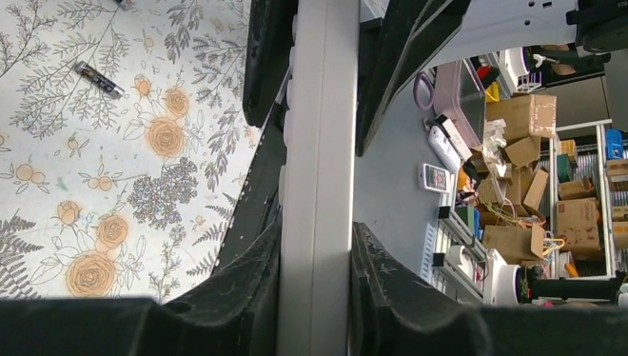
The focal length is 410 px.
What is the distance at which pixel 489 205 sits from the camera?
127.59 inches

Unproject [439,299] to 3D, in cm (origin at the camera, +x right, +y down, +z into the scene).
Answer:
(2.5, 2.4, 8.0)

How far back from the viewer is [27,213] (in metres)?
0.322

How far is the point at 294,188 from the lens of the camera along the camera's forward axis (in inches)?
4.44

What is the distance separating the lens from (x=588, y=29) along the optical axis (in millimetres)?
381

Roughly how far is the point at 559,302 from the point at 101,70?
3.621 feet

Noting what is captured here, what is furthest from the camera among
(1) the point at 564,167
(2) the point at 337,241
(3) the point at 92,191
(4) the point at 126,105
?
(1) the point at 564,167

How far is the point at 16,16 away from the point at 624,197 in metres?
4.428

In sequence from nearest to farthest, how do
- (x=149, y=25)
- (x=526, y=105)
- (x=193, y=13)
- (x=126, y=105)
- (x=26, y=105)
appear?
1. (x=26, y=105)
2. (x=126, y=105)
3. (x=149, y=25)
4. (x=193, y=13)
5. (x=526, y=105)

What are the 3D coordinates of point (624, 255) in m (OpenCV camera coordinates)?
(2.632, 0.657, 3.341)

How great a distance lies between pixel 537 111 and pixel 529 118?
115mm

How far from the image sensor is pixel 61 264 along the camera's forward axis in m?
0.336

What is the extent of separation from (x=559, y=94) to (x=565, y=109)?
195 millimetres

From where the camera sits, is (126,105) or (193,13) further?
(193,13)

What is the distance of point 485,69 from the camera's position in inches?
41.30

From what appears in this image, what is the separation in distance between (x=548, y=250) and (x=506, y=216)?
419 millimetres

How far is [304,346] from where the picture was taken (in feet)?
0.338

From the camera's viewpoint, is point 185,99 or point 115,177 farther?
point 185,99

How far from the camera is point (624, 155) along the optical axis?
12.094 feet

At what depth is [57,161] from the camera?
0.342m

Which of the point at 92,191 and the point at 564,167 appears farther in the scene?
the point at 564,167

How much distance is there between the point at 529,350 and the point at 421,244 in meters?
0.826

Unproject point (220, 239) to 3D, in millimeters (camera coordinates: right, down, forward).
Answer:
(-103, 68, 456)
